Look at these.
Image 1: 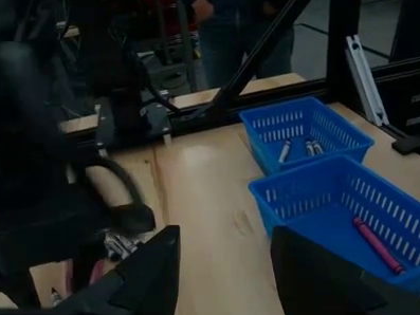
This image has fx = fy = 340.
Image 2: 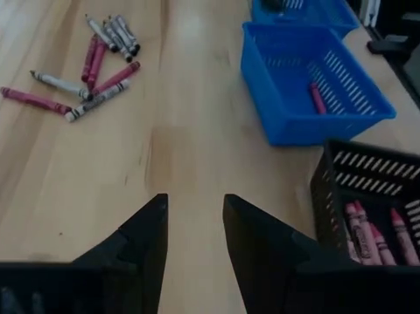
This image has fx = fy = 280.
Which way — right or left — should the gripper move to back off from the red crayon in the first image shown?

Left.

